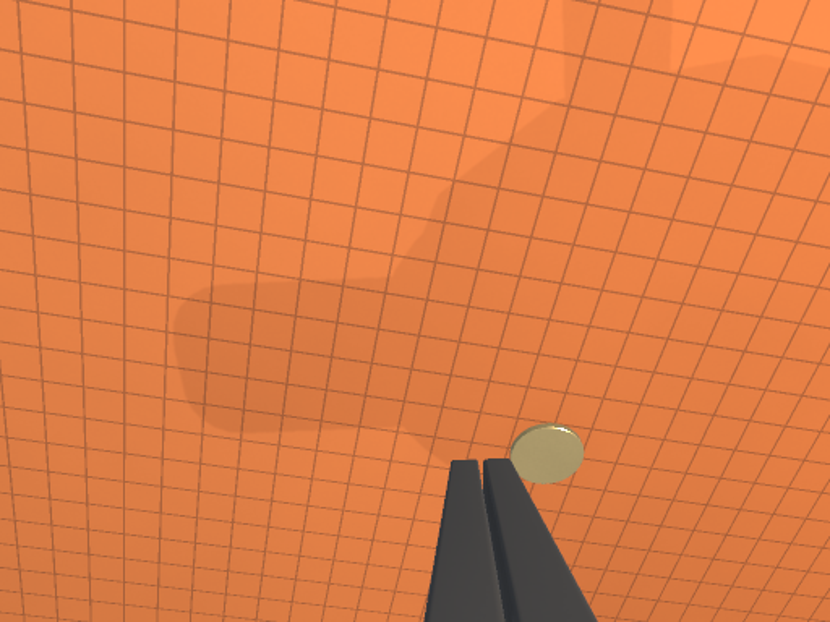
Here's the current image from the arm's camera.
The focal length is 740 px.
State the distance between the gripper fingertips and pixel (15, 99). Report lengths in centimeters. Answer: roughly 11.9 centimeters
If the end effector travels 2 centimeters straight along where it's pointed, does it stop short of pixel (80, 562)? True or false? Answer: true
Could you estimate how far the coin is from the fingertips of the gripper (centimeters)? Answer: Roughly 4.7 centimeters.
To point the jaws dead-on at pixel (80, 562), how much should they move horizontally and vertically in the gripper's frame (centimeters)? Answer: The offset is 10.8 centimeters to the left and 6.4 centimeters down.
Operator question: how far should I jog the arm left/right and up/down to center on pixel (736, 282) (centimeters)? Answer: The offset is 6.1 centimeters to the right and 2.4 centimeters up.
